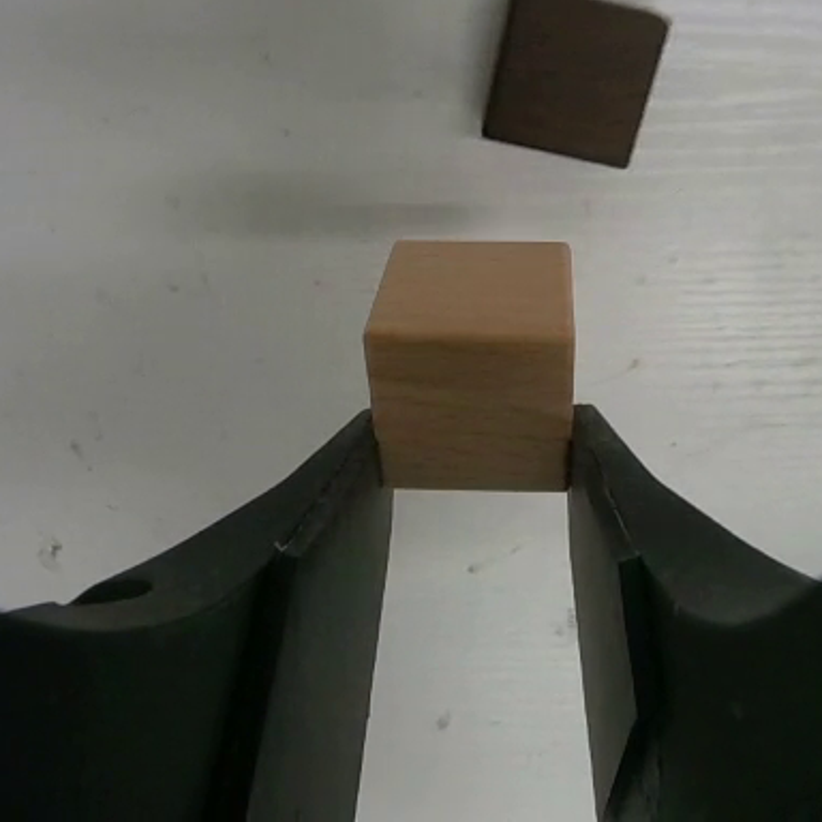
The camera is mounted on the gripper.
Quick check: width of the short tan block? Measure in inches. Leave out the unit. Answer: 1.2
dist the short tan block at (469, 332) to the dark brown cube at (572, 75)? Measure in inches. Leave out the unit. Answer: 2.3
How much length does the short tan block have? Measure in inches. Leave out the unit. Answer: 1.7
Identify the one closer to the camera: the short tan block or the dark brown cube. Answer: short tan block
